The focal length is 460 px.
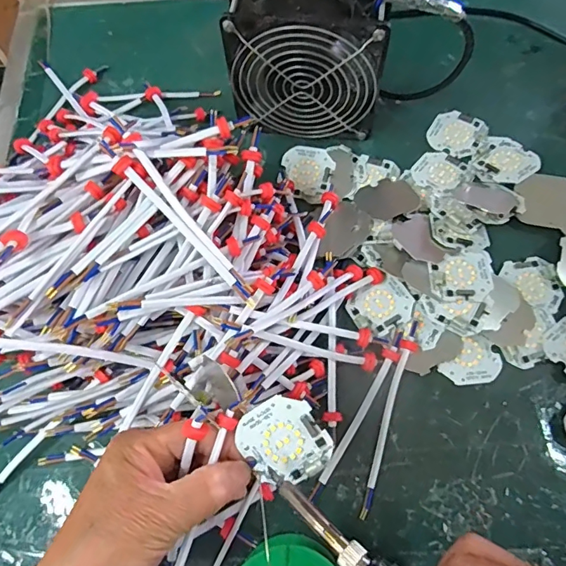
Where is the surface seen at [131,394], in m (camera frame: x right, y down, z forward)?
(-0.100, 0.074, 0.305)

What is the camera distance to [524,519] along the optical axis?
30.5 centimetres

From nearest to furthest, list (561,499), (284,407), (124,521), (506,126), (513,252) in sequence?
(124,521) < (284,407) < (561,499) < (513,252) < (506,126)

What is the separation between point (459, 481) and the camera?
1.033 feet

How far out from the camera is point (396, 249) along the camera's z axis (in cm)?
36.0

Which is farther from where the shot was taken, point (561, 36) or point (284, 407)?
point (561, 36)

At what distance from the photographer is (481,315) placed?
335mm

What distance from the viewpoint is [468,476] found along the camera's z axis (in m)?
0.316

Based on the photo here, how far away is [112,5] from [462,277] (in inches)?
18.22

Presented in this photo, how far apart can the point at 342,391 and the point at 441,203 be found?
0.174 metres

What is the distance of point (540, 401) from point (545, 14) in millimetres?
385

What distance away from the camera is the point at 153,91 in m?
0.431

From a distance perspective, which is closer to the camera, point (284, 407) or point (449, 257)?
point (284, 407)

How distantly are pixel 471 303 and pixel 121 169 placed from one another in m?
0.260

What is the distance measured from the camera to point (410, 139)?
0.417m

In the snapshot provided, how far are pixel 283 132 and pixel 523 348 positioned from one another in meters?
0.267

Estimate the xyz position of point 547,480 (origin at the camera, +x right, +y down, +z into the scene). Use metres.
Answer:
(0.179, 0.133, 0.311)

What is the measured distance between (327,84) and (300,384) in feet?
0.755

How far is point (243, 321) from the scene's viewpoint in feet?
1.000

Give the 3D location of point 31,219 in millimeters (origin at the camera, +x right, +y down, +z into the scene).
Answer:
(-153, -38, 280)

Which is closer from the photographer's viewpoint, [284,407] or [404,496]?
[284,407]

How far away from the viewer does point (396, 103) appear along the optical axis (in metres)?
0.434

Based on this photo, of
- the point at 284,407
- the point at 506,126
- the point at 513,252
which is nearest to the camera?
the point at 284,407
